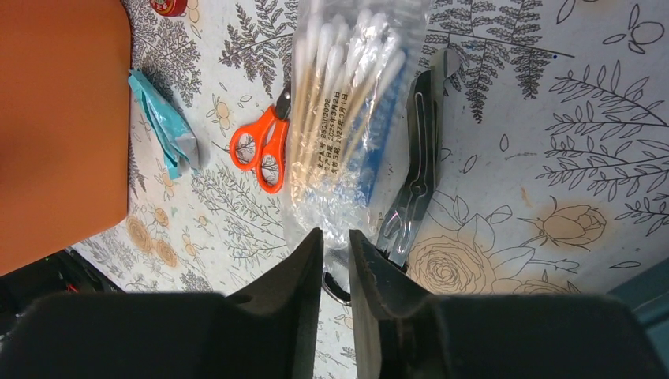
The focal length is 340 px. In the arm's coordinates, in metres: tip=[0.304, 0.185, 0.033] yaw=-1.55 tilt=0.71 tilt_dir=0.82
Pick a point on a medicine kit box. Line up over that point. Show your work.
Medicine kit box: at (63, 118)
Spot straight below the gripper: (355, 219)
Gap right in the picture ~ -0.189 m
Gap up in the picture ~ 0.037 m
Picture right, in the arm's axes = (cos(yaw), sin(yaw)) = (cos(-1.55), sin(-1.55)) = (0.021, -1.000)
Picture up, in the arm's axes = (-sin(yaw), cos(yaw)) = (1.000, 0.021)
Move = gap right * picture right + gap up * picture up = -0.189 * (0.021, -1.000) + 0.037 * (1.000, 0.021) = (0.033, 0.190) m
Goal = tip + move = (0.304, 0.185) + (0.033, 0.190) = (0.337, 0.375) m
Distance to move = sqrt(0.033**2 + 0.190**2) = 0.193 m
Already lined up (within 0.02 m)? 0.193 >= 0.02, so no
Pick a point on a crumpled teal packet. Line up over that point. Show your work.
Crumpled teal packet: at (162, 118)
Spot straight below the gripper: (355, 219)
Gap right in the picture ~ -0.140 m
Gap up in the picture ~ 0.035 m
Picture right, in the arm's axes = (cos(yaw), sin(yaw)) = (cos(-1.55), sin(-1.55)) = (0.021, -1.000)
Picture up, in the arm's axes = (-sin(yaw), cos(yaw)) = (1.000, 0.021)
Move = gap right * picture right + gap up * picture up = -0.140 * (0.021, -1.000) + 0.035 * (1.000, 0.021) = (0.032, 0.141) m
Goal = tip + move = (0.304, 0.185) + (0.032, 0.141) = (0.336, 0.326) m
Distance to move = sqrt(0.032**2 + 0.141**2) = 0.145 m
Already lined up (within 0.02 m)? 0.145 >= 0.02, so no
